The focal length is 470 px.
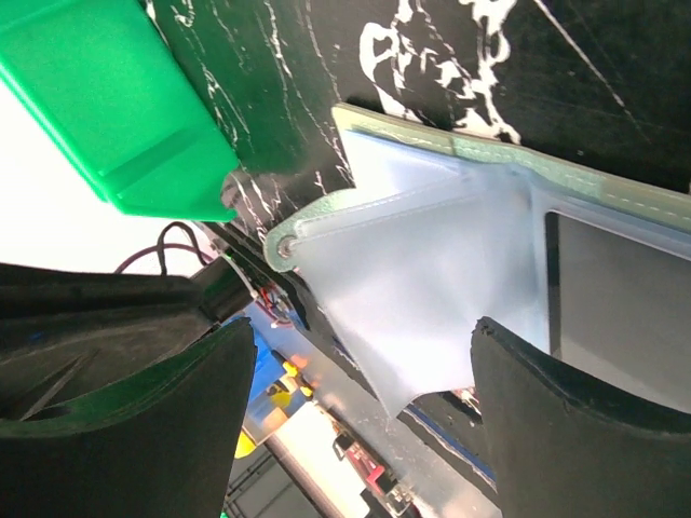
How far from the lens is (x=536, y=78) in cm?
10.2

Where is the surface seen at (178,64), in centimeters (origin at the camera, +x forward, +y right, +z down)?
(28.0, -9.8, -11.5)

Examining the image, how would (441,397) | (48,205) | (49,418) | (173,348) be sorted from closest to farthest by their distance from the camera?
(49,418) → (173,348) → (441,397) → (48,205)

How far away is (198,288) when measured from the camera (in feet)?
0.574

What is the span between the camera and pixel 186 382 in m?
0.093

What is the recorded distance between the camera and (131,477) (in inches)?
2.84

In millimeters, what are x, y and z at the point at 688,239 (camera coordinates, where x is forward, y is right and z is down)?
(88, 67, -4)

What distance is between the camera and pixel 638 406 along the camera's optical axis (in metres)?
0.076

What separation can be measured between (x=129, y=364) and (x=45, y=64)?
0.567 ft

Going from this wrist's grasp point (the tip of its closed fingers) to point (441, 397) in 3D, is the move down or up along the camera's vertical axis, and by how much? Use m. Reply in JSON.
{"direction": "down", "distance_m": 0.074}

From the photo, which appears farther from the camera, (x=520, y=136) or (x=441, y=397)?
(x=441, y=397)

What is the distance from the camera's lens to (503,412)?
110 mm

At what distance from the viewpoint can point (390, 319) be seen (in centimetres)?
15.1

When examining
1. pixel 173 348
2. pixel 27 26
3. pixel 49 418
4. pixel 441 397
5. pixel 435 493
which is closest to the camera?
pixel 49 418

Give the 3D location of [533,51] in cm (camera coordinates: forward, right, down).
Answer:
(9.9, 4.1, -4.5)

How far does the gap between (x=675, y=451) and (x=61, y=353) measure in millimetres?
154

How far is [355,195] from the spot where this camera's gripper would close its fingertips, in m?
0.067

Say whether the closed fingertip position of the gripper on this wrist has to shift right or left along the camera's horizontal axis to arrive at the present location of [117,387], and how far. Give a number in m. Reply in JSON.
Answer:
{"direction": "left", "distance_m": 0.042}

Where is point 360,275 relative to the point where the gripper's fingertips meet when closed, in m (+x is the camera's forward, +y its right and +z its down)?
(-0.008, 0.005, -0.014)

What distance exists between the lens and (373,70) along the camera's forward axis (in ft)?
0.476

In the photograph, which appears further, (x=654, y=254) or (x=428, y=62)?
(x=428, y=62)

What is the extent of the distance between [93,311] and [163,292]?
2.2cm

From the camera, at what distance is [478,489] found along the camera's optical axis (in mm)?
373

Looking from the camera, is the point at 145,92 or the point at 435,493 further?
the point at 435,493

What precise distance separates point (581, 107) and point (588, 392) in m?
0.059

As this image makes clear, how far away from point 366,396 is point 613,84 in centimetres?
43.5

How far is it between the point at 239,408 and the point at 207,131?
0.685 ft
